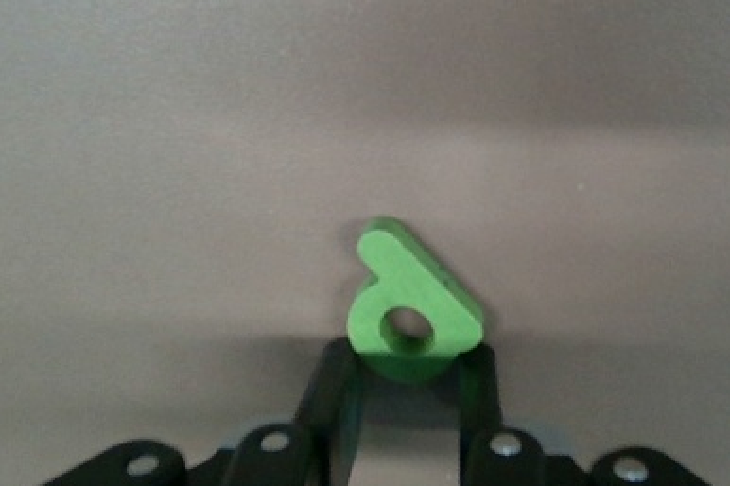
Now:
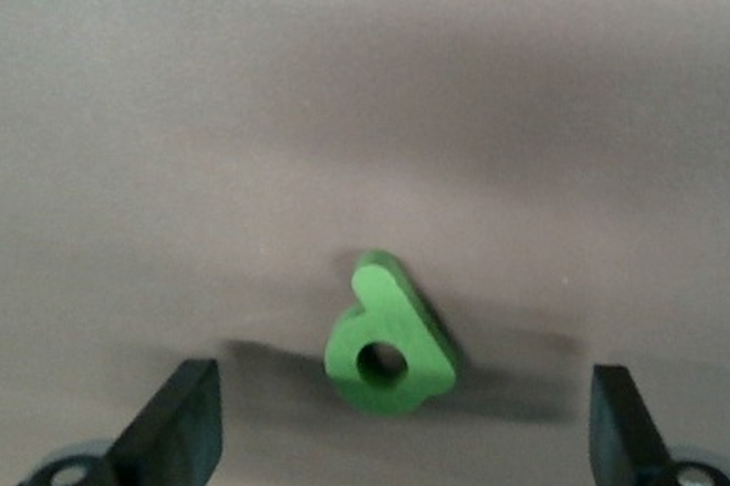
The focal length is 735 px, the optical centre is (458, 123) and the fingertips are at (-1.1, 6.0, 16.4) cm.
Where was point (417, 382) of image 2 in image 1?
[444, 341]
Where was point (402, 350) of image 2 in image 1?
[423, 311]
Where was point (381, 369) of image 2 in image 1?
[406, 333]
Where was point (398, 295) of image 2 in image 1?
[408, 259]
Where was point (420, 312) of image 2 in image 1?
[435, 272]
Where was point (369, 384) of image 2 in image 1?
[397, 350]
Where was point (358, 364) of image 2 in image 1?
[382, 331]
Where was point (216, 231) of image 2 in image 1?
[222, 217]
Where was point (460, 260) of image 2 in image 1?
[468, 212]
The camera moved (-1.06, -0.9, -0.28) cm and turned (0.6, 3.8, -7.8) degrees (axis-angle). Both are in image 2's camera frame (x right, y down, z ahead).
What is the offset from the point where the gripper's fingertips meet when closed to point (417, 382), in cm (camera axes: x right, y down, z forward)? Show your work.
In image 1: (444, 341)
Lens distortion: small
Without the rotation = (444, 341) rotated by (-0.6, -3.8, 7.8) degrees = (365, 343)
Shift in x = 365 − 417 = -52 px
Pixels from centre = 365 − 458 = -93 px
Depth = (focal length × move right − pixels from centre × move ahead) ÷ shift = (735 × (-1.06) − (-93) × (-0.28)) ÷ (-52) = (-779.1 − 26.04) ÷ (-52) = -805.14 ÷ (-52) = 15.5 cm
Right of the camera = (x − centre x) × depth ÷ focal length = (417 − 458) × 15.5 ÷ 735 = -0.9 cm
Down from the camera = (y − centre y) × depth ÷ focal length = (382 − 123) × 15.5 ÷ 735 = 5.5 cm
Offset = (right, down, depth) − fingertips = (-0.9, 5.5, 15.5) − (-1.1, 6.0, 16.4) = (0.2, -0.5, -0.9) cm
Would the fingertips close on that exact spot? yes
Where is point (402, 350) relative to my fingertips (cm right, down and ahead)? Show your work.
In image 1: (423, 311)
Lens distortion: small
Without the rotation = (423, 311) rotated by (-0.6, -3.8, 7.8) degrees = (348, 311)
Shift in x = 348 − 402 = -54 px
Pixels from centre = 348 − 458 = -110 px
Depth = (focal length × move right − pixels from centre × move ahead) ÷ shift = (735 × (-1.06) − (-110) × (-0.28)) ÷ (-54) = (-779.1 − 30.8) ÷ (-54) = -809.9 ÷ (-54) = 15.0 cm
Right of the camera = (x − centre x) × depth ÷ focal length = (402 − 458) × 15.0 ÷ 735 = -1.1 cm
Down from the camera = (y − centre y) × depth ÷ focal length = (350 − 123) × 15.0 ÷ 735 = 4.6 cm
Offset = (right, down, depth) − fingertips = (-1.1, 4.6, 15.0) − (-1.1, 6.0, 16.4) = (0.0, -1.4, -1.4) cm
Would the fingertips close on that exact spot? maybe
